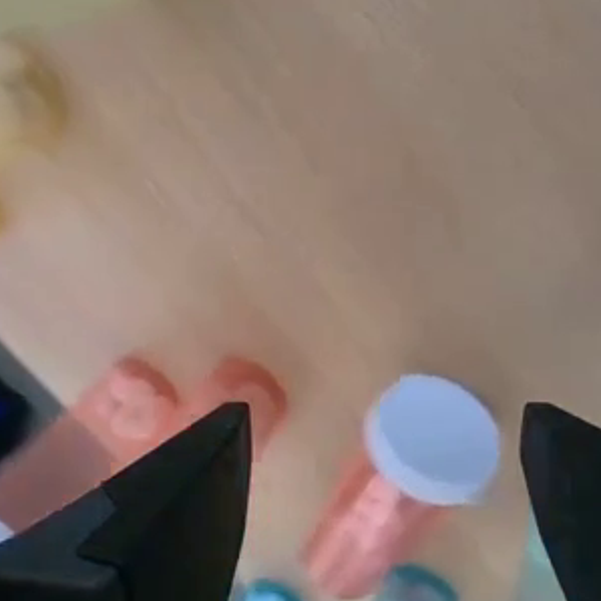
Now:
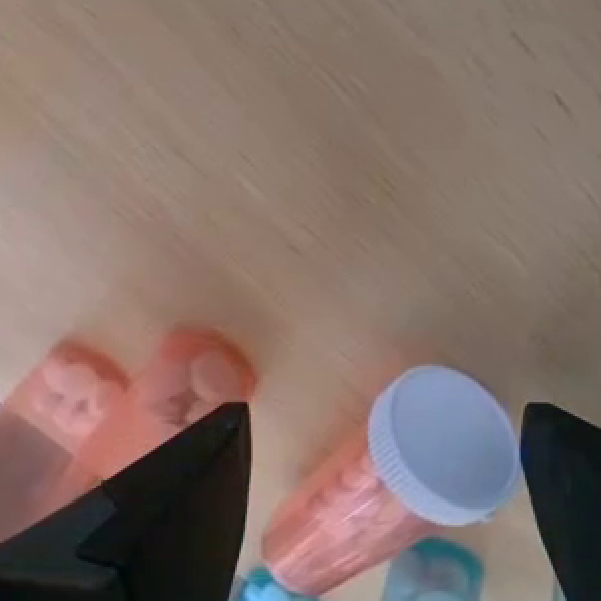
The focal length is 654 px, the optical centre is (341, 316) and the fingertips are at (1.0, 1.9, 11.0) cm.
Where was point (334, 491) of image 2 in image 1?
[353, 502]
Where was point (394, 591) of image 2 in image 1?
out of view
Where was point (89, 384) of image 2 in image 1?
[146, 397]
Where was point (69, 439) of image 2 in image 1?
[119, 444]
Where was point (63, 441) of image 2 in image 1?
[113, 445]
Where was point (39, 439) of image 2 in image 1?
[93, 442]
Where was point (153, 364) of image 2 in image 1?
[202, 386]
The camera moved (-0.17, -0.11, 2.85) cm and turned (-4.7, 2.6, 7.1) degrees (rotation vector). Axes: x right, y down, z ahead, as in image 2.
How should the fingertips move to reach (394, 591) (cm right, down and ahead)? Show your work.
Match in image 1: out of view, so can't triangulate
Depth ≈ 14.2 cm
Right of the camera = (x − centre x) × depth ÷ focal length = (394 − 341) × 14.2 ÷ 654 = 1.2 cm
Down from the camera = (y − centre y) × depth ÷ focal length = (591 − 316) × 14.2 ÷ 654 = 6.0 cm
From the fingertips = (right, down, depth) − fingertips = (1.2, 6.0, 14.2) − (1.0, 1.9, 11.0) = (0.2, 4.1, 3.2) cm
Between the fingers? no
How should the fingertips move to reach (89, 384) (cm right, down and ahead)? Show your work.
Match in image 1: (146, 397)
Lens distortion: small
Corrected for the turn = (146, 397) rotated by (4.7, -2.6, -7.1) degrees = (123, 369)
Shift in x = 123 − 89 = 34 px
Pixels from centre = 123 − 341 = -218 px
Depth = (focal length × move right − pixels from centre × move ahead) ÷ shift = (654 × (-0.17) − (-218) × 2.85) ÷ 34 = (-111.18 − (-621.3)) ÷ 34 = 510.12 ÷ 34 = 15.0 cm
Right of the camera = (x − centre x) × depth ÷ focal length = (89 − 341) × 15.0 ÷ 654 = -5.8 cm
Down from the camera = (y − centre y) × depth ÷ focal length = (384 − 316) × 15.0 ÷ 654 = 1.6 cm
From the fingertips = (right, down, depth) − fingertips = (-5.8, 1.6, 15.0) − (1.0, 1.9, 11.0) = (-6.8, -0.3, 4.0) cm
Between the fingers? no
